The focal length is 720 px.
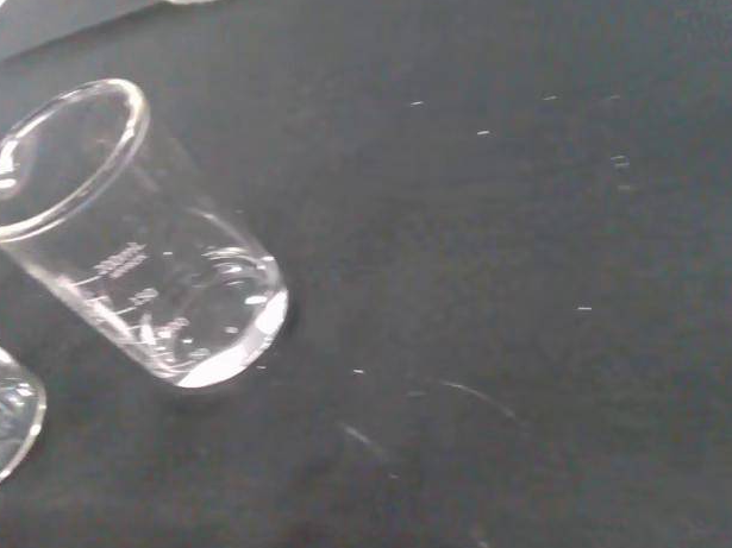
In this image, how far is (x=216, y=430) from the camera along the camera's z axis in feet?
0.863

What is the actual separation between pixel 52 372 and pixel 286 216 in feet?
0.403

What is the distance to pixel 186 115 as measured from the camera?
1.369 feet

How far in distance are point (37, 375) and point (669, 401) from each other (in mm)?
259

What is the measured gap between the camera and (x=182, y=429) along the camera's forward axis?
10.62 inches

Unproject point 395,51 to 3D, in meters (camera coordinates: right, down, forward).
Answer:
(0.015, -0.114, 0.374)

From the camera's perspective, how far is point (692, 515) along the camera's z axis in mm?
184

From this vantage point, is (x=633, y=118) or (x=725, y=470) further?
(x=633, y=118)

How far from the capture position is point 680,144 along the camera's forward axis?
262 mm

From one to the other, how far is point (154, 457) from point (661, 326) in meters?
0.180

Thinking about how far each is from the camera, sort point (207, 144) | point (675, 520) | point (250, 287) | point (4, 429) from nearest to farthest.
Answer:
point (675, 520) → point (250, 287) → point (4, 429) → point (207, 144)

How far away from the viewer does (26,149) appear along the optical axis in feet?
0.853

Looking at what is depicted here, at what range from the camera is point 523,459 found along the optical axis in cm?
21.1

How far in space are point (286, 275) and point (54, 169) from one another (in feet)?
0.312

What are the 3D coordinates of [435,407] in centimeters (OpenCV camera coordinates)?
(2.2, 4.3, 23.3)

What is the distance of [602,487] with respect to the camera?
197 mm

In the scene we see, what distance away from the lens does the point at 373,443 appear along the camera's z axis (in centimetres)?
23.4

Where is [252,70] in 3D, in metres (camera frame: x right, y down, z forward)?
(-0.065, -0.118, 0.420)

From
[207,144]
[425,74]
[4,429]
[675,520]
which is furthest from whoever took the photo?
[207,144]

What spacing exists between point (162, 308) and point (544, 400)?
0.129m

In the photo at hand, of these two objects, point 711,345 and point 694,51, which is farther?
point 694,51
